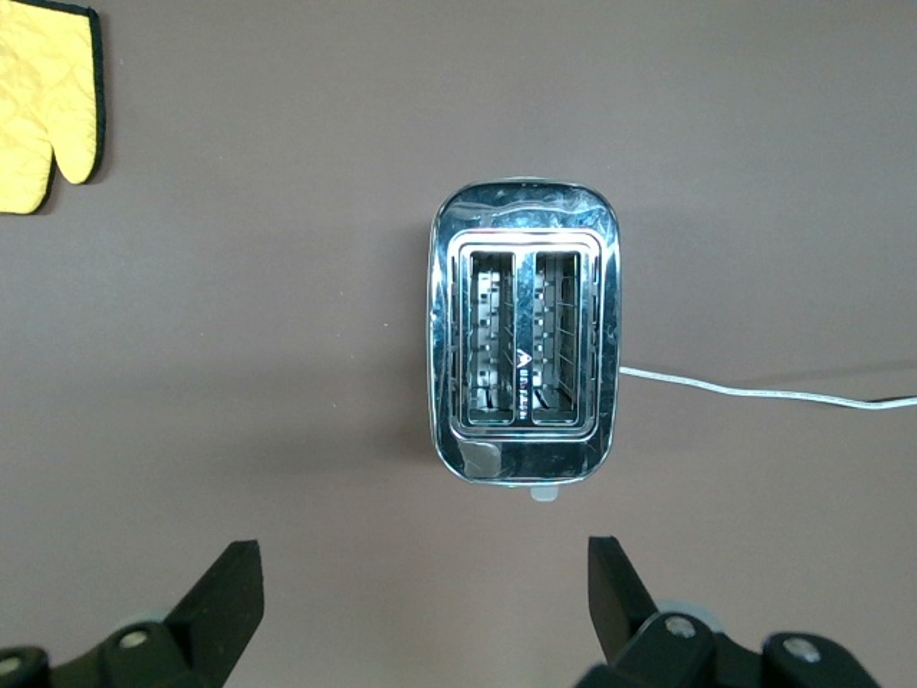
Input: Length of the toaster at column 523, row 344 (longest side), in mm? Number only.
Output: 245
